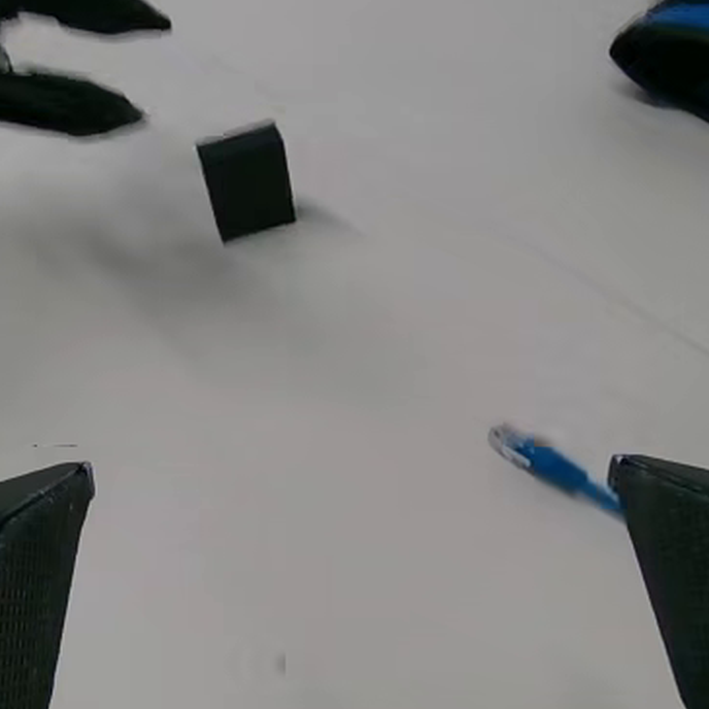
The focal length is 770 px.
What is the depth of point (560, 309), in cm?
34.0
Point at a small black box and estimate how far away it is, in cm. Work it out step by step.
Position in the image: (243, 164)
Opposite edges: (236, 132), (262, 230)
Size in pixels = √((262 - 236)² + (230 - 132)²) = 101 px
True size ≈ 5.3 cm
Distance = focal length × true size / size in pixels = 770 × 5.3 / 101 = 40.4 cm
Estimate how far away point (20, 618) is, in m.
0.07
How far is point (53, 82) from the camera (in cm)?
32.8
